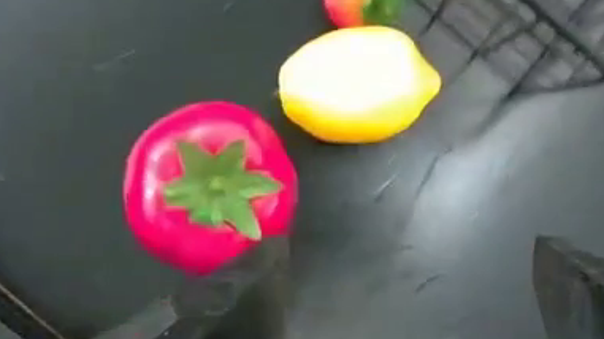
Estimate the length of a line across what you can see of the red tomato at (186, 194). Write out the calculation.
Real size ≈ 6.5 cm
Edge pixels: (128, 225), (282, 145)
Size in pixels = √((282 - 128)² + (225 - 145)²) = 174 px
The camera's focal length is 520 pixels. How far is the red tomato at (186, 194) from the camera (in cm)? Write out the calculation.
Depth = focal length · real size / size in pixels = 520 · 6.5 / 174 = 19.4 cm
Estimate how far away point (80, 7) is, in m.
0.248
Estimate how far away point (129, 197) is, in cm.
19.2
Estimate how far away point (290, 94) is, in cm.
21.7
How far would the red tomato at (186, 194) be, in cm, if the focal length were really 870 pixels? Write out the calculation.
Depth = focal length · real size / size in pixels = 870 · 6.5 / 174 = 32.5 cm
